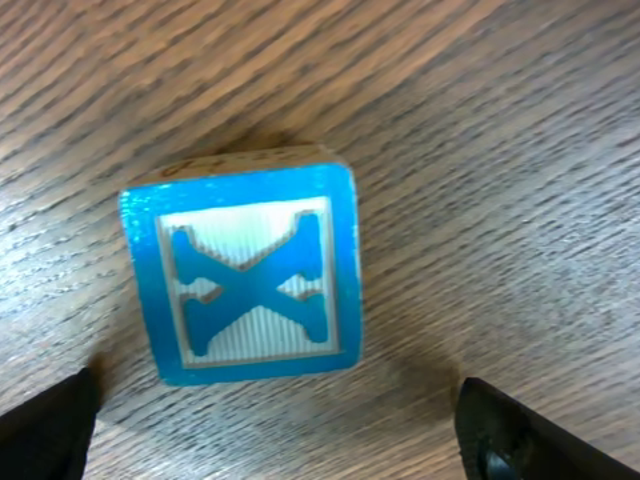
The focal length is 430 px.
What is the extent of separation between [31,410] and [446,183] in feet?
0.28

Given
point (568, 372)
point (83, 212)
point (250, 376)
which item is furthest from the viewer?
point (568, 372)

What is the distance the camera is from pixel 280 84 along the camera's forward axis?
78 millimetres

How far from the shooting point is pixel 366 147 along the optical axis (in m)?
0.08

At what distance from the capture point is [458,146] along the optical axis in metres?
0.09

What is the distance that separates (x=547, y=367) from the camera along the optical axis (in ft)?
0.33

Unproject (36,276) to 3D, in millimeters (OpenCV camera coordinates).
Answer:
(-59, 8, 84)

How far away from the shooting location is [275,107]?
79 millimetres

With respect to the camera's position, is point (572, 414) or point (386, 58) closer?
point (386, 58)

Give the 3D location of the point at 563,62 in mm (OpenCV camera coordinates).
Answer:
(44, -32, 82)

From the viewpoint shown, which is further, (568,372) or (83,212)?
(568,372)

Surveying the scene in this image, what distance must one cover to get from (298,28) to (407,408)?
8.3 cm

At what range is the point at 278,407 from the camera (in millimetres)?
98

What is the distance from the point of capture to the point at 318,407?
0.10 meters

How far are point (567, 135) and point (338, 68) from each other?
0.149 ft

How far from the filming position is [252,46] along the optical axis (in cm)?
7.6

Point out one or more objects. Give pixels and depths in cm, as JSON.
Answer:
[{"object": "blue cube", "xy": [242, 272], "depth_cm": 5.6}]

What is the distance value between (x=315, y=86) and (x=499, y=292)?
5.7 cm
